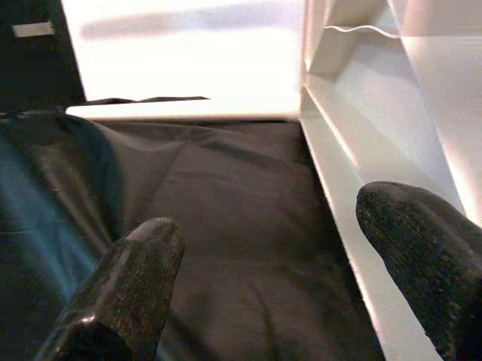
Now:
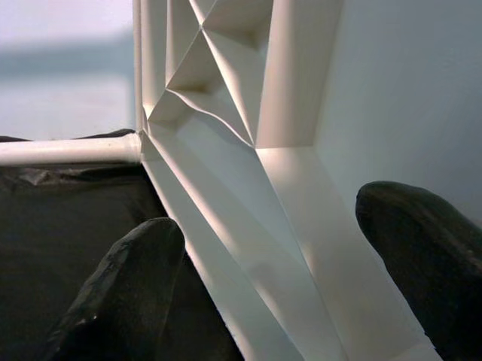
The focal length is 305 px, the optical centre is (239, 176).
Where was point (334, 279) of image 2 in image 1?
out of view
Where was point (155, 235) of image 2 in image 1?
on the gripper
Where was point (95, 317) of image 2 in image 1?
on the gripper
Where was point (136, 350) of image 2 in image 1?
on the gripper
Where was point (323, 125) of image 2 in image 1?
out of view
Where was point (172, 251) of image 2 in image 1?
on the gripper
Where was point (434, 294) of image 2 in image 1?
on the gripper
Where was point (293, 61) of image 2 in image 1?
out of view
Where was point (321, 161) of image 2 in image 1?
out of view
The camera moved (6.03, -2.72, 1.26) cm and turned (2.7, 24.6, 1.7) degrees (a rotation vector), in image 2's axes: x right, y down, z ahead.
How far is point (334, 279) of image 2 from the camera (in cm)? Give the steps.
Same point in image 1: out of view, so can't triangulate
Estimated depth ≈ 10.2 cm
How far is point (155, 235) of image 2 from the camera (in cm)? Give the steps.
Same point in image 1: it moves with the camera, so can't triangulate
Estimated depth ≈ 8.5 cm
